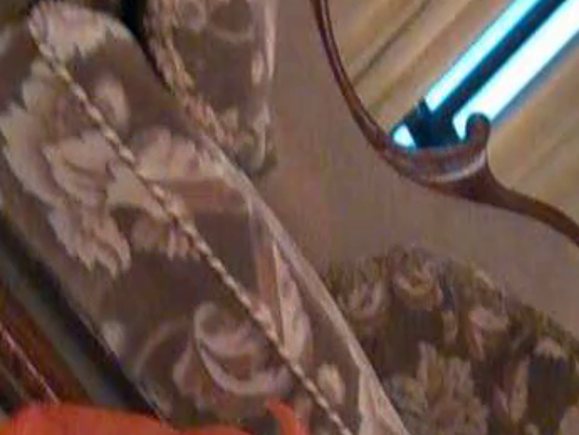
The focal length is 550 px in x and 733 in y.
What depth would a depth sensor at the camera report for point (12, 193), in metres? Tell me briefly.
Roughly 0.63 meters.
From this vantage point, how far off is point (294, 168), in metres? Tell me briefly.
Roughly 1.46 meters from the viewpoint.
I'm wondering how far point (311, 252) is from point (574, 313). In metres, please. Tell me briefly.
Best guess: 0.89 meters.
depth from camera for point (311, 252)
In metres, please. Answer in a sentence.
The camera is 1.43 meters from point (311, 252).
